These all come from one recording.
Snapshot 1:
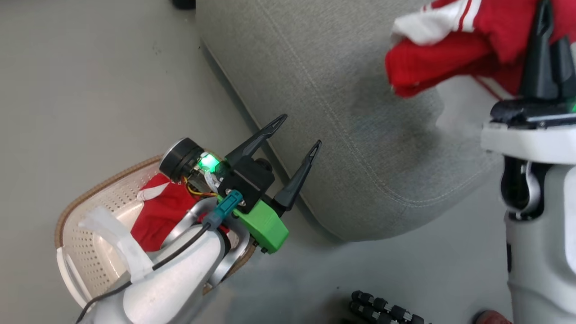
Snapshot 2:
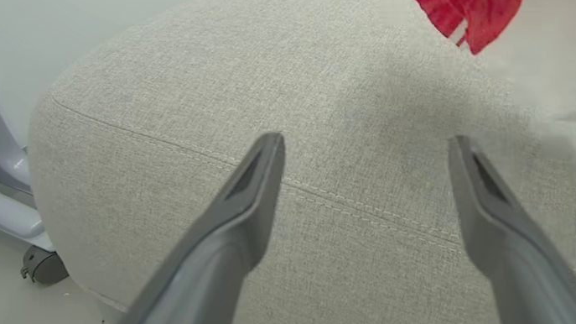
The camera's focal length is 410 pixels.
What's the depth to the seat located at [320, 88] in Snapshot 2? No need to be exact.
13 in
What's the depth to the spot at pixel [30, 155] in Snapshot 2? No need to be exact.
16 in
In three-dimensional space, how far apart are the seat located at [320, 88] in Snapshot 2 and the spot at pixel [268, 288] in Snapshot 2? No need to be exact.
6 in
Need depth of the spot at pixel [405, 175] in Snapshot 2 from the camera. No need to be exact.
11 in
